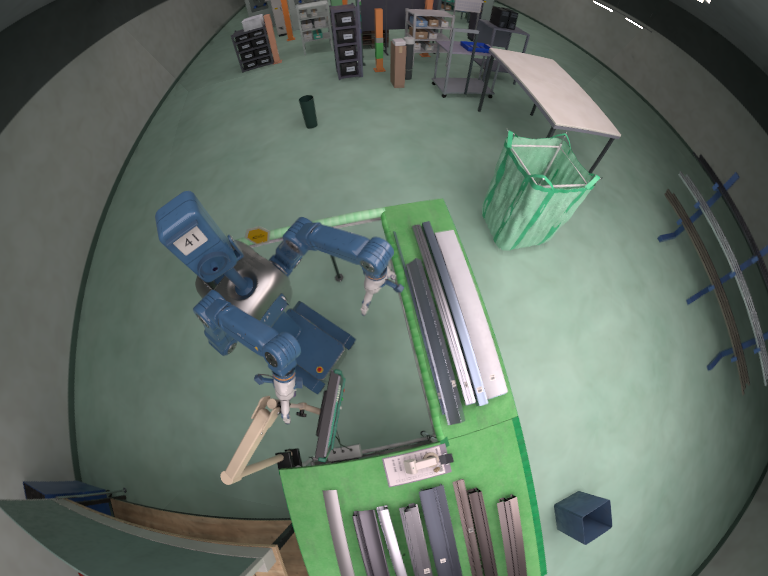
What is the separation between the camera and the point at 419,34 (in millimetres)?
3766

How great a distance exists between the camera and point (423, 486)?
1187mm

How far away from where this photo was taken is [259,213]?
290.7 centimetres

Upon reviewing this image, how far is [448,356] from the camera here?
4.651 ft

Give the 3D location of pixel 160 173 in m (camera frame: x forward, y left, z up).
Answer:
(3.344, 3.498, 1.792)

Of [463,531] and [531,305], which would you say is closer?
[463,531]

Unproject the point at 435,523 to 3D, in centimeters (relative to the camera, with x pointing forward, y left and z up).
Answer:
(106.4, -24.9, -114.0)

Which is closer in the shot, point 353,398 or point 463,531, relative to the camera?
point 463,531

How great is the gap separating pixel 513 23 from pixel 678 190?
444.7cm

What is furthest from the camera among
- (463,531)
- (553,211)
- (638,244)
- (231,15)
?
(231,15)

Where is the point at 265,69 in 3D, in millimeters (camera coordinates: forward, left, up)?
(4601, 2532, 4669)

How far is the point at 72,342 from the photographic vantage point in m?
2.158

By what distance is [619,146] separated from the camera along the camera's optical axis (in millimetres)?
3678

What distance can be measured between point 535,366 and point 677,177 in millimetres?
5904

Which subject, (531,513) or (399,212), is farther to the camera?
(399,212)

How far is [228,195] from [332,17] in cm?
320.9

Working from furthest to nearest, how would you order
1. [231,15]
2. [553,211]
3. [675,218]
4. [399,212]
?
1. [231,15]
2. [675,218]
3. [553,211]
4. [399,212]

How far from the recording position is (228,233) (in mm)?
2811

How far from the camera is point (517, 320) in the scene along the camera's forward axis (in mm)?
2410

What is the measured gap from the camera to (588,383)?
2.143m

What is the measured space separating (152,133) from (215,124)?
6.145ft

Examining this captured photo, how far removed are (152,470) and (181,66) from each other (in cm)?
935.1

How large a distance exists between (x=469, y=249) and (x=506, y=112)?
2889 millimetres
